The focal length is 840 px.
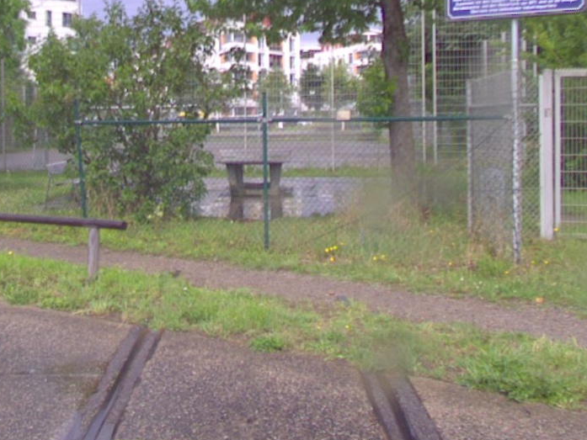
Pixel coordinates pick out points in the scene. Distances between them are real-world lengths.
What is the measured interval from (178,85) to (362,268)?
467 centimetres

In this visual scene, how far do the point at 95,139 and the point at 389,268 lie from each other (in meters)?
5.13

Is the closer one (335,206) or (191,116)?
(335,206)

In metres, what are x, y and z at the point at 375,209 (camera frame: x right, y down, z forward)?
(1.10, -0.15, 12.09)

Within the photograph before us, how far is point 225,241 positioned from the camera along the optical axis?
452 inches

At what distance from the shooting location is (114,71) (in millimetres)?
11895

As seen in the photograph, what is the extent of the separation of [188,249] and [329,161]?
14905mm

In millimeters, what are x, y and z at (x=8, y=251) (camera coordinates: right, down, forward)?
(-3749, 430, 10756)

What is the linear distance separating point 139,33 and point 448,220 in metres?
5.65

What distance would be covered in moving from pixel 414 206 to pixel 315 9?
10.1 ft

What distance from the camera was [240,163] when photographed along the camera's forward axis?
1857cm

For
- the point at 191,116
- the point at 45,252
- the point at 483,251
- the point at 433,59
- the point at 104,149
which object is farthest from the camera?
the point at 433,59

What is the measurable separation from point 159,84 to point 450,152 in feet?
80.8

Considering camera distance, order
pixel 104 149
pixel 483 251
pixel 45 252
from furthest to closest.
1. pixel 104 149
2. pixel 45 252
3. pixel 483 251

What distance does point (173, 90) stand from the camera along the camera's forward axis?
12.1m

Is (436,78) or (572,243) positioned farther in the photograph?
(436,78)

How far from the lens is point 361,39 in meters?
13.5

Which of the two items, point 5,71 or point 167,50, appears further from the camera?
point 5,71

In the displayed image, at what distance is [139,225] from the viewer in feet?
39.8

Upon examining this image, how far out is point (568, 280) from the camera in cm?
865

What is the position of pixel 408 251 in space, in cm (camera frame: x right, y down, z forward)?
(123, 32, 968)

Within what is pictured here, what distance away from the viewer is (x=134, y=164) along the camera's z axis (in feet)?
39.8

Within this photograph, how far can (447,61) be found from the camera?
33160mm
